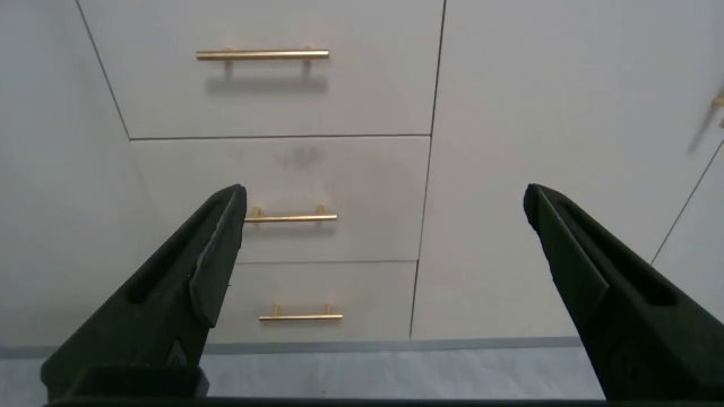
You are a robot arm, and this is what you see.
measured distance point 303,91 to the drawers at 283,102: 31mm
depth of the drawers at 283,102: 471mm
camera-to-point 597,165 distance: 531mm
Euclidean point 669,215–point 597,165: 176mm
point 303,91 range from camera: 463mm
camera depth of point 620,105: 479mm
